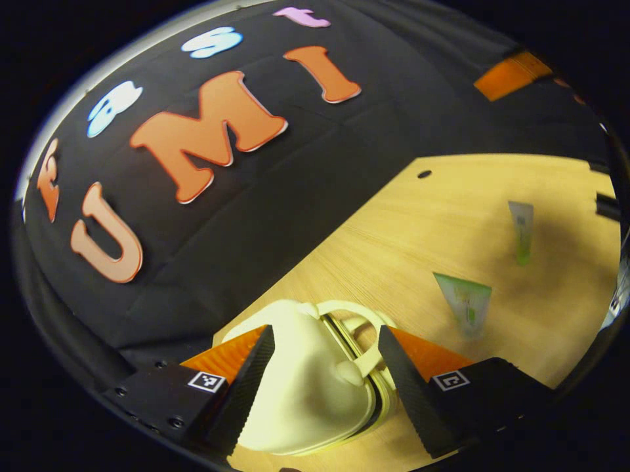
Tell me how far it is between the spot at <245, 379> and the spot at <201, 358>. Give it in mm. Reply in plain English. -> It comes to 30 millimeters.
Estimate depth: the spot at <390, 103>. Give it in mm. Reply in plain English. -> The camera is 478 millimeters from the spot at <390, 103>.
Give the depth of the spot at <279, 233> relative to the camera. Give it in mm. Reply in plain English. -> Estimated at 625 millimeters.
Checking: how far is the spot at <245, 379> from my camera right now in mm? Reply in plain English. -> Estimated at 76 millimeters.
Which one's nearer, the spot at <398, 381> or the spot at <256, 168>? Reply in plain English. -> Should be the spot at <398, 381>.
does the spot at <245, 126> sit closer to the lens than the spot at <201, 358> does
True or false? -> False
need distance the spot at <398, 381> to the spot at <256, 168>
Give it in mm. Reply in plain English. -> I'd say 578 millimeters.
